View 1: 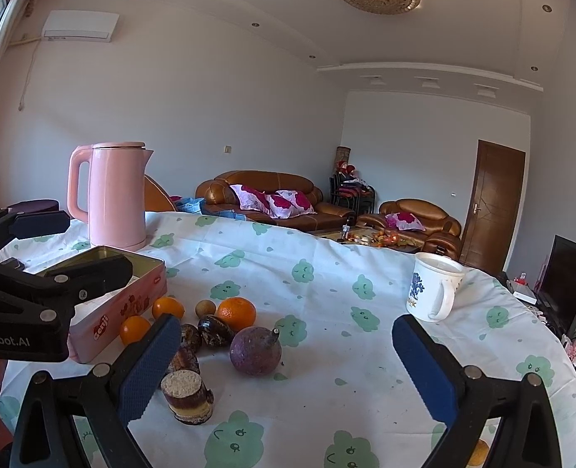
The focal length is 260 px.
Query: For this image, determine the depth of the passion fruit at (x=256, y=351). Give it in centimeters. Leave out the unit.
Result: 21.2
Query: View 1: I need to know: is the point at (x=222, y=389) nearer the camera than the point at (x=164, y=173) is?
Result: Yep
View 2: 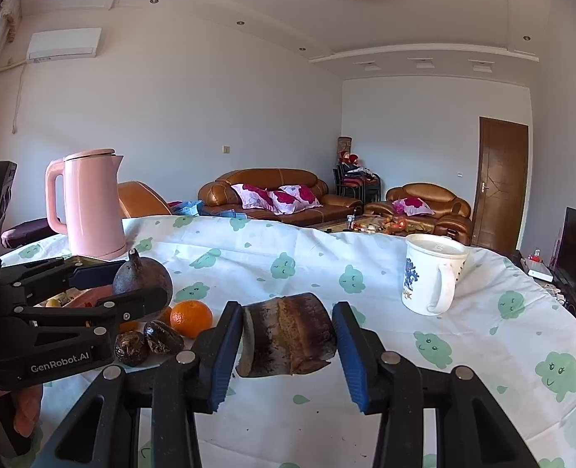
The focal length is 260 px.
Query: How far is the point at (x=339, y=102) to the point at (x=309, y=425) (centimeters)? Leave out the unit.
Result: 507.1
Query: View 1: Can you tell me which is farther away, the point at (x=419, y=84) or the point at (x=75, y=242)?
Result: point at (x=419, y=84)
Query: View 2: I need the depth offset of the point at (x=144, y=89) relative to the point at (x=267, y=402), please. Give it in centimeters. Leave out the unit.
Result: 185.7
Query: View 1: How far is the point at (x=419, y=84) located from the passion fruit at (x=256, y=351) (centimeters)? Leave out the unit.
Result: 448.2
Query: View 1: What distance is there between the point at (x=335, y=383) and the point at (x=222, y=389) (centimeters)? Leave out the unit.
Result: 11.3
